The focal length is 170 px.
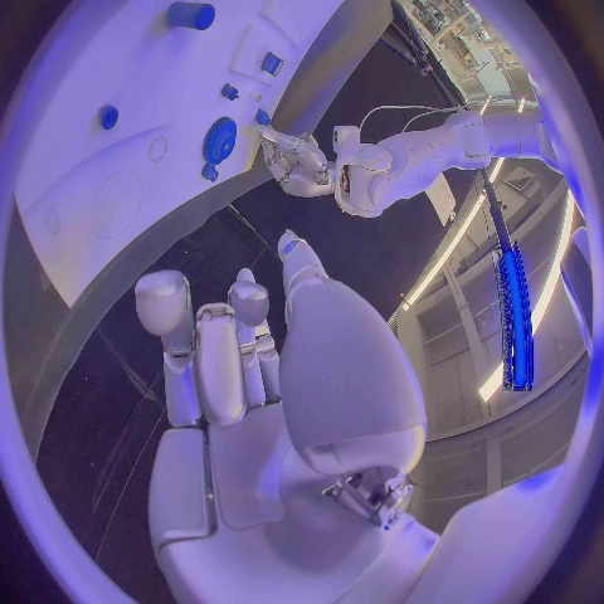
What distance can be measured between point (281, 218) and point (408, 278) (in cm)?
88.8

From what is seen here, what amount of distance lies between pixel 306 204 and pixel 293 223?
0.114m

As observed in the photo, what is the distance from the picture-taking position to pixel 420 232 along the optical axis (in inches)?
35.54

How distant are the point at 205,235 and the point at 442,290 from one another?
3106 millimetres

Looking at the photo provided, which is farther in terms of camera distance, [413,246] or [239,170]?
[413,246]

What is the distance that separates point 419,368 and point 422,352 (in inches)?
11.84

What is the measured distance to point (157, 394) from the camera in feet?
1.586

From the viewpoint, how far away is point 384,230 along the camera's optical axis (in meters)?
0.925

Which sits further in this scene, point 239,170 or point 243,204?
point 243,204

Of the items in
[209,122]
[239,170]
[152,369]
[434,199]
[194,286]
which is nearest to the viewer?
[209,122]

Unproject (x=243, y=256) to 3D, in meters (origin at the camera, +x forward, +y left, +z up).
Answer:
(0.839, 0.276, 0.186)

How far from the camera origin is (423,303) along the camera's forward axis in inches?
90.39

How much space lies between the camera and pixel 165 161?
131 mm

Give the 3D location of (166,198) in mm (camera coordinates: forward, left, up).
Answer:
(170, 173, 109)

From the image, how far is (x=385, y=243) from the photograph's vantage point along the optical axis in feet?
3.110

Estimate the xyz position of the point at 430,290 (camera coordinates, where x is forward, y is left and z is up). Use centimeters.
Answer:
(225.5, -217.9, 14.1)

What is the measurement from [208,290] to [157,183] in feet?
2.004

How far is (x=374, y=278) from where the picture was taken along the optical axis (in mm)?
1017

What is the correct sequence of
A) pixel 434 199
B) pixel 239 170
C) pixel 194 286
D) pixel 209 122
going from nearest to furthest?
pixel 209 122, pixel 239 170, pixel 194 286, pixel 434 199

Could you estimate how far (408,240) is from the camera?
3.047ft

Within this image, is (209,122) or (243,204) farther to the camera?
(243,204)

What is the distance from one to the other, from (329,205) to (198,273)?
746mm

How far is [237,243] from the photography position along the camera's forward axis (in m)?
0.833
